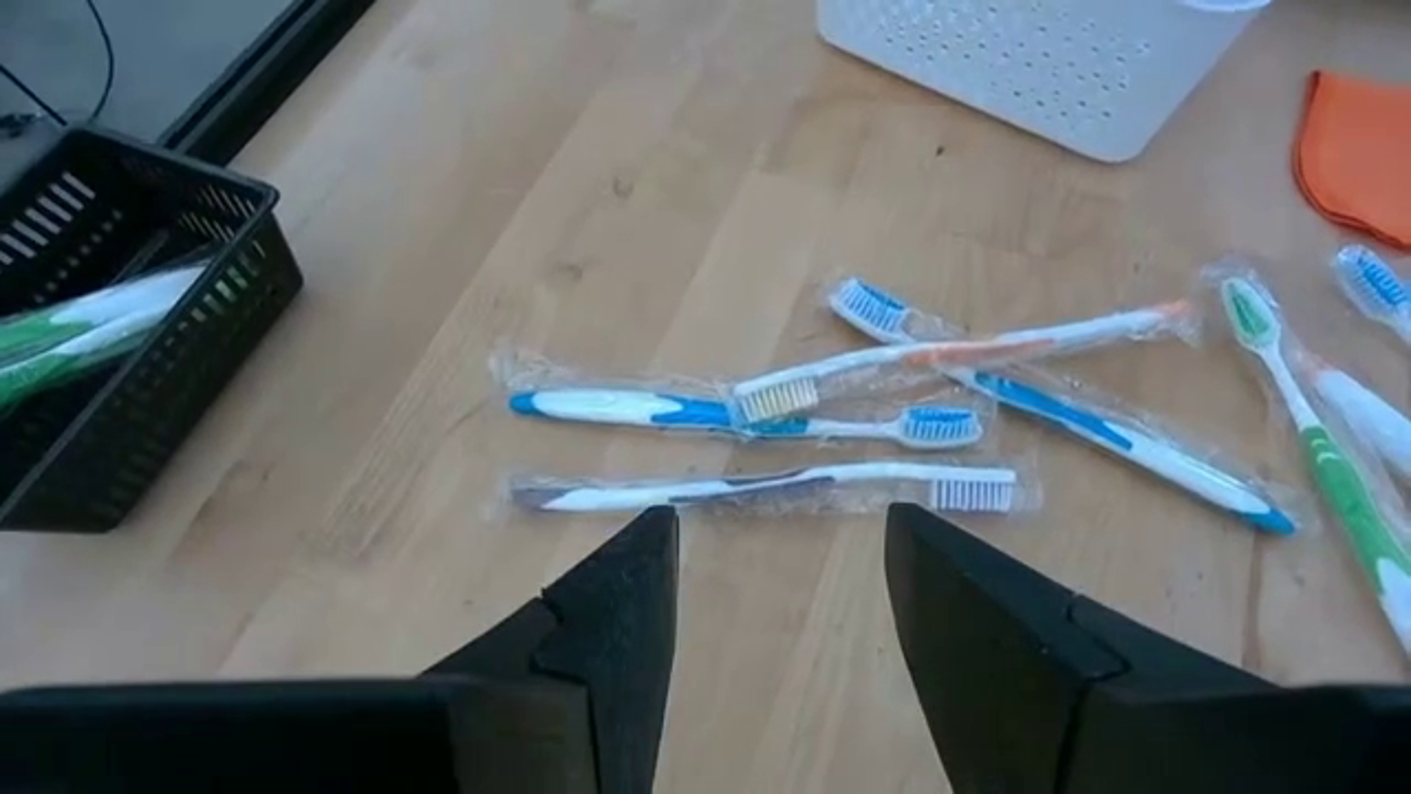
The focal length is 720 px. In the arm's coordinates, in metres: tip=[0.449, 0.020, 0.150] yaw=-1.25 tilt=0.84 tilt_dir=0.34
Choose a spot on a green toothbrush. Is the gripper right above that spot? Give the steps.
Green toothbrush: pixel (1257, 327)
Spot straight below the gripper: (750, 671)
Error right in the picture ≈ 0.199 m
Error up in the picture ≈ 0.121 m
Picture right, in the arm's axes = (cos(yaw), sin(yaw)) = (cos(-1.25), sin(-1.25)) = (0.315, -0.949)
Picture up, in the arm's axes = (-sin(yaw), cos(yaw)) = (0.949, 0.315)
Move = error right × picture right + error up × picture up = 0.199 × (0.315, -0.949) + 0.121 × (0.949, 0.315) = (0.178, -0.151) m
Target = tip + move = (0.449, 0.020) + (0.178, -0.151) = (0.627, -0.131) m
Length of the move = √(0.178² + (-0.151)²) = 0.233 m
Lined up (within 0.02 m)? 0.233 ≥ 0.02, so no
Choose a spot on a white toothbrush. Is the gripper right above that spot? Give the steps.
White toothbrush: pixel (962, 488)
Spot straight below the gripper: (750, 671)
Error right in the picture ≈ 0.078 m
Error up in the picture ≈ 0.060 m
Picture right, in the arm's axes = (cos(yaw), sin(yaw)) = (cos(-1.25), sin(-1.25)) = (0.315, -0.949)
Picture up, in the arm's axes = (-sin(yaw), cos(yaw)) = (0.949, 0.315)
Move = error right × picture right + error up × picture up = 0.078 × (0.315, -0.949) + 0.060 × (0.949, 0.315) = (0.082, -0.055) m
Target = tip + move = (0.449, 0.020) + (0.082, -0.055) = (0.531, -0.035) m
Length of the move = √(0.082² + (-0.055)²) = 0.099 m
Lined up (within 0.02 m)? 0.099 ≥ 0.02, so no
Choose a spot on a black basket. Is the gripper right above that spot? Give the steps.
Black basket: pixel (111, 210)
Spot straight below the gripper: (750, 671)
Error right in the picture ≈ -0.281 m
Error up in the picture ≈ 0.190 m
Picture right, in the arm's axes = (cos(yaw), sin(yaw)) = (cos(-1.25), sin(-1.25)) = (0.315, -0.949)
Picture up, in the arm's axes = (-sin(yaw), cos(yaw)) = (0.949, 0.315)
Move = error right × picture right + error up × picture up = -0.281 × (0.315, -0.949) + 0.190 × (0.949, 0.315) = (0.092, 0.327) m
Target = tip + move = (0.449, 0.020) + (0.092, 0.327) = (0.541, 0.347) m
Length of the move = √(0.092² + 0.327²) = 0.340 m
Lined up (within 0.02 m)? 0.340 ≥ 0.02, so no
